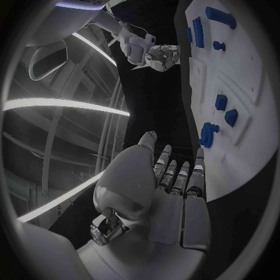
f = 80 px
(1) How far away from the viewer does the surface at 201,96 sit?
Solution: In this image, the depth of the surface at 201,96 is roughly 177 millimetres.
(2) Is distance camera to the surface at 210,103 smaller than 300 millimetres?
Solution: Yes
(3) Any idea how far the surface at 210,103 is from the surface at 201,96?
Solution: The distance of the surface at 210,103 from the surface at 201,96 is about 47 millimetres.
